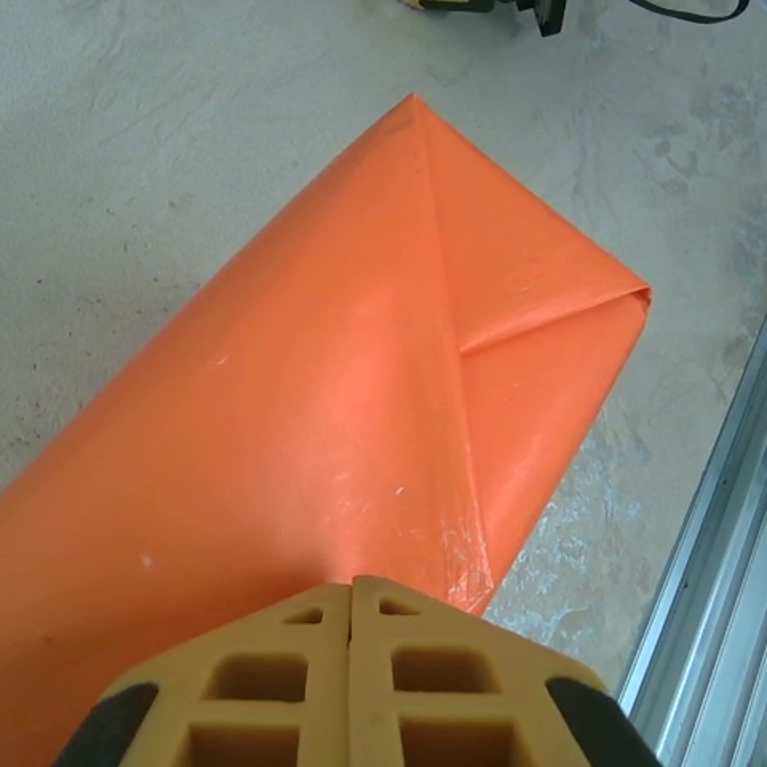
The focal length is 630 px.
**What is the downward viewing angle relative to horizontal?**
61 degrees.

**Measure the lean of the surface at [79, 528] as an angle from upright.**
77 degrees.

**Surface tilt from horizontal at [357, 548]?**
30 degrees.

